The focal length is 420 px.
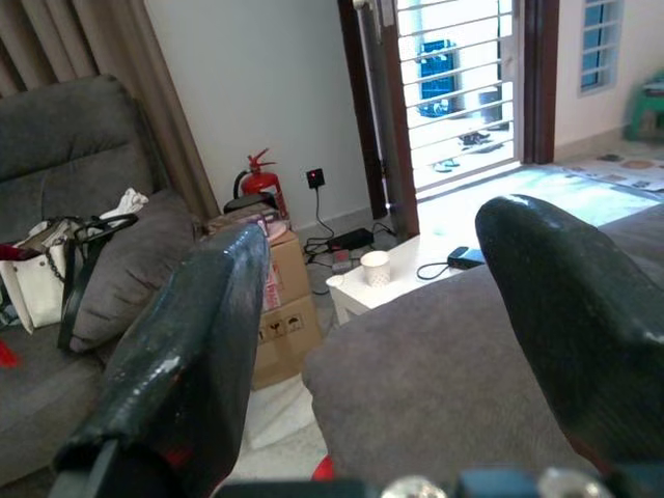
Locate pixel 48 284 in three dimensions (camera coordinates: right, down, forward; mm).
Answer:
(-589, 91, 880)

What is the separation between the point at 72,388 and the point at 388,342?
693 mm

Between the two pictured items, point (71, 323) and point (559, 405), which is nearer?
point (559, 405)

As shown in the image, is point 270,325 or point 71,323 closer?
point 71,323

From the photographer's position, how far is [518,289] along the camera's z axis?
8.5 cm

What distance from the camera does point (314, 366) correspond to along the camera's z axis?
0.460 meters

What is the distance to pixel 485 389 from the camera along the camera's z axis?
378 millimetres

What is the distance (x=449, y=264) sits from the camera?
940mm

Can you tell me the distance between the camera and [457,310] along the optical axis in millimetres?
449

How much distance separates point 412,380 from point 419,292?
0.456ft

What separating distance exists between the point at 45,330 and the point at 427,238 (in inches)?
35.54

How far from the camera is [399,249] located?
3.486 feet

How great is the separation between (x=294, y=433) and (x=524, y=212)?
3.532 ft

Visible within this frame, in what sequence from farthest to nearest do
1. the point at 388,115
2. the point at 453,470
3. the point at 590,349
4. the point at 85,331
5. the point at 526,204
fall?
the point at 388,115
the point at 85,331
the point at 453,470
the point at 526,204
the point at 590,349

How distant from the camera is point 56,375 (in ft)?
2.644

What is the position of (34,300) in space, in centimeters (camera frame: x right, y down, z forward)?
(-61.8, 12.4, 88.2)

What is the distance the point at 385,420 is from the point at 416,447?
0.034 meters

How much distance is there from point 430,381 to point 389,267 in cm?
55.3

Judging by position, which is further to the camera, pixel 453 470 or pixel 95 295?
pixel 95 295

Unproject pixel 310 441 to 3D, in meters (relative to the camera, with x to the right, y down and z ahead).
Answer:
(-0.044, 0.480, 1.006)

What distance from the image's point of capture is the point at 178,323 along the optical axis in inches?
2.36

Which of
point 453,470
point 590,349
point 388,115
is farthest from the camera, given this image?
point 388,115

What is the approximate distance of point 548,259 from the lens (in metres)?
0.072
